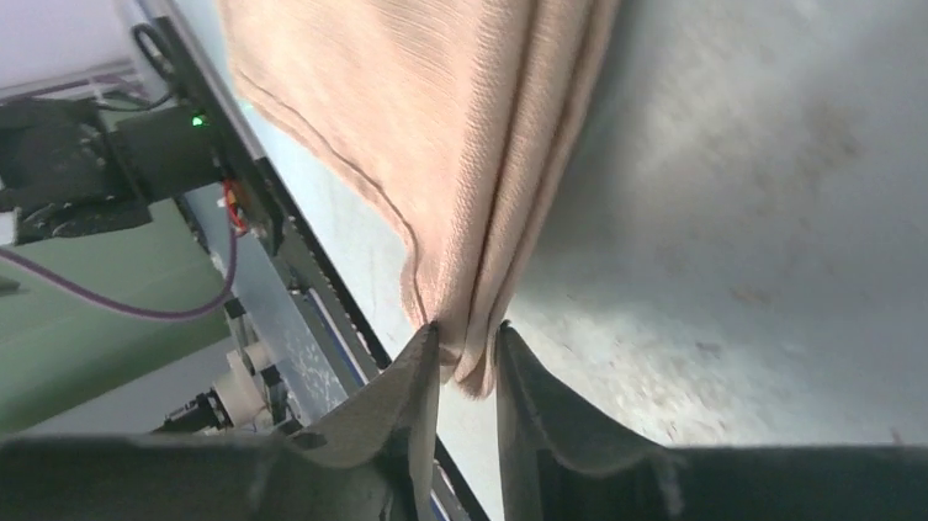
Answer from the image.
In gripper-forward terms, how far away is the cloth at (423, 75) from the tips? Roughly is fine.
About 6 centimeters along the axis.
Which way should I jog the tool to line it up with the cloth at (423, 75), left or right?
For the cloth at (423, 75), it's left.
